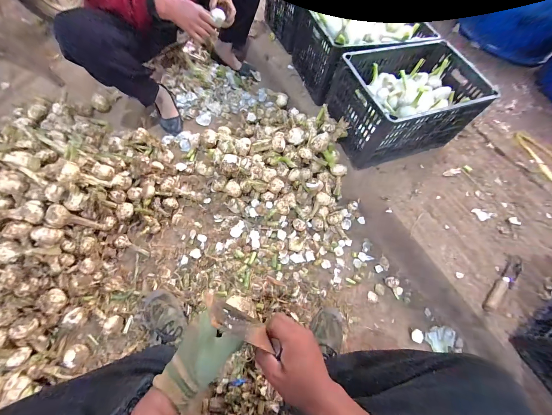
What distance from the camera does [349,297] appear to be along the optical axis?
768mm

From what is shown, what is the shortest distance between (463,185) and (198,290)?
964 mm

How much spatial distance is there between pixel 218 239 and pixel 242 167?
0.258 metres

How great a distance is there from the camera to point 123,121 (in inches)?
37.30

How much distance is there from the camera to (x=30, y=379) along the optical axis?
59.3 cm

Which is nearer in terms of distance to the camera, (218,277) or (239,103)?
(218,277)

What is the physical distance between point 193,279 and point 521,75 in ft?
5.339

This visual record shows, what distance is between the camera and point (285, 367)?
317 mm

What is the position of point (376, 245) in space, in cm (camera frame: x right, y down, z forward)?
(35.6, 13.6, 83.5)

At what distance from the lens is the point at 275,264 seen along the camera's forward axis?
0.763 m

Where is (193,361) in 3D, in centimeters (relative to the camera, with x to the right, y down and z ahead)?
(-10.8, 20.2, 30.9)

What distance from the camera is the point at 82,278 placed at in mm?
672

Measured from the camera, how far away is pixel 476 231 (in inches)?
29.82

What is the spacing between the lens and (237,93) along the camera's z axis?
1068 mm

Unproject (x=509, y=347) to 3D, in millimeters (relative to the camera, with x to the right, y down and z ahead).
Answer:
(642, 383, 647)

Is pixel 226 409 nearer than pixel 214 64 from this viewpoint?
Yes

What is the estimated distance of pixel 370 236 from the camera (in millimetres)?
847

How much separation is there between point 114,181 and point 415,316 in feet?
3.363

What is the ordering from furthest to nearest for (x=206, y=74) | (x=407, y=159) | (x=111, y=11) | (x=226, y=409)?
(x=206, y=74)
(x=407, y=159)
(x=111, y=11)
(x=226, y=409)

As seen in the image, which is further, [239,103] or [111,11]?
[239,103]

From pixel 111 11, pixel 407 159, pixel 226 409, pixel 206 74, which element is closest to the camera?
pixel 226 409

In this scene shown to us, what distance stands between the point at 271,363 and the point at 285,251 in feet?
1.569

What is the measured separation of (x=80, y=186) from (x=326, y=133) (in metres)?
0.741
